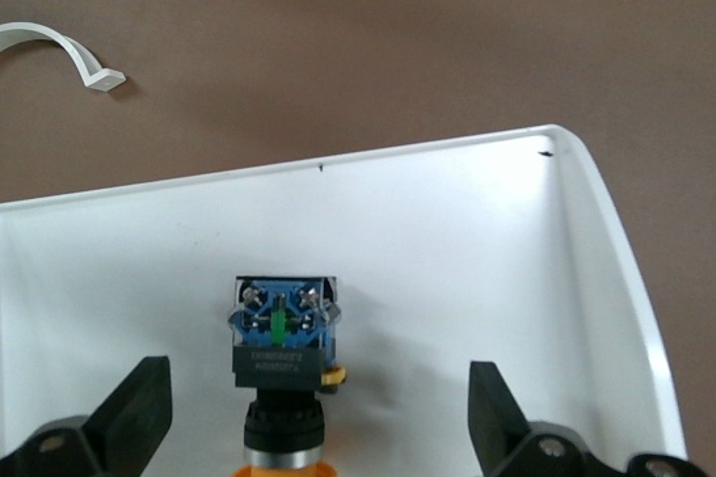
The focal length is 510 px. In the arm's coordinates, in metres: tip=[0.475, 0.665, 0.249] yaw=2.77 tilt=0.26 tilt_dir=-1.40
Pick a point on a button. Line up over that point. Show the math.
Button: pixel (285, 422)
Going straight down, the gripper lands at: (340, 348)
Error right in the picture ≈ -0.018 m
Error up in the picture ≈ -0.022 m
Picture right, in the arm's axes = (cos(yaw), sin(yaw)) = (cos(2.77), sin(2.77)) = (-0.932, 0.363)
Picture up, in the arm's axes = (-sin(yaw), cos(yaw)) = (-0.363, -0.932)
Move = error right × picture right + error up × picture up = -0.018 × (-0.932, 0.363) + (-0.022) × (-0.363, -0.932) = (0.025, 0.014) m
New position = tip + move = (0.475, 0.665) + (0.025, 0.014) = (0.500, 0.679) m
Distance to move = √(0.025² + 0.014²) = 0.029 m
Lined up before moving (within 0.02 m)? 0.029 ≥ 0.02, so no
